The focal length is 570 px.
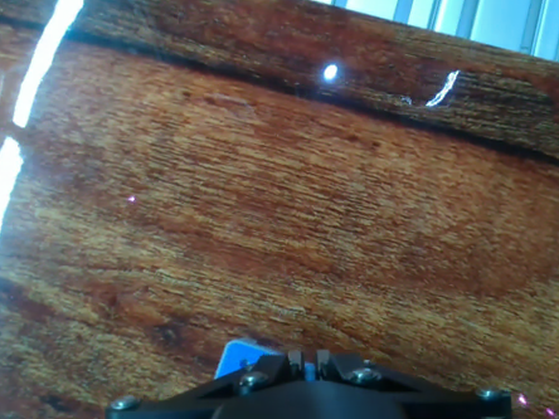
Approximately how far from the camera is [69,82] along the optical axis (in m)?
0.356

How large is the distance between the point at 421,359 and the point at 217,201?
0.149 meters

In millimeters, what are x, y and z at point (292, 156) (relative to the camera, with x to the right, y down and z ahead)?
(8, -32, 340)

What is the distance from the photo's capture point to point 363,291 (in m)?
0.327

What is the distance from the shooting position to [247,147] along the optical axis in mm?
343

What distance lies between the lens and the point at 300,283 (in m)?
0.330

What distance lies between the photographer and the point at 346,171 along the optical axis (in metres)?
0.337

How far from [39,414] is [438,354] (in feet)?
0.742

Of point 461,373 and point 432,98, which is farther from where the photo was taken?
point 432,98

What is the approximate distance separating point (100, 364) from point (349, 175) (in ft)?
0.587

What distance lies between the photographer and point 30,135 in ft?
1.160

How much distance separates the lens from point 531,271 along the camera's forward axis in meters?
0.322

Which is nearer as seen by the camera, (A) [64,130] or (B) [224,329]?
(B) [224,329]

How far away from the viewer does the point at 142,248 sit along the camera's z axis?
33.9 centimetres

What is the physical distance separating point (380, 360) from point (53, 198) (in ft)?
0.700

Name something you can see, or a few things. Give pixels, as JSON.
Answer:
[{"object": "rack", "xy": [242, 359]}]

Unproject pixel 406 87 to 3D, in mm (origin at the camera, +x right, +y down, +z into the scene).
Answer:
(77, -74, 342)
